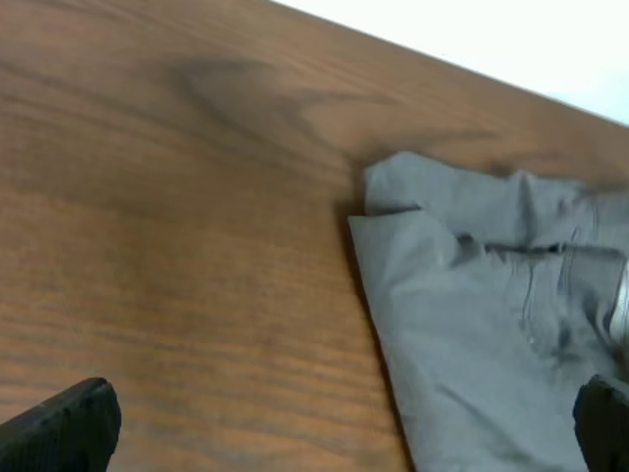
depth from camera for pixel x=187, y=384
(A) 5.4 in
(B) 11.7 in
(B)
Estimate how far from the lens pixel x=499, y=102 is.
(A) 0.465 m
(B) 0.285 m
(A)
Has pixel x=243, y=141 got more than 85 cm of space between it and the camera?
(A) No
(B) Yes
(A)
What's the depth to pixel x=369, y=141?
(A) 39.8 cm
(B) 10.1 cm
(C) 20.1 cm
(A)
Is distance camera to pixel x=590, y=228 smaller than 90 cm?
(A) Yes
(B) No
(A)
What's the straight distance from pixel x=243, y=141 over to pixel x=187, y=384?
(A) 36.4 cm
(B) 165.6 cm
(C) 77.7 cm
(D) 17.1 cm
(D)
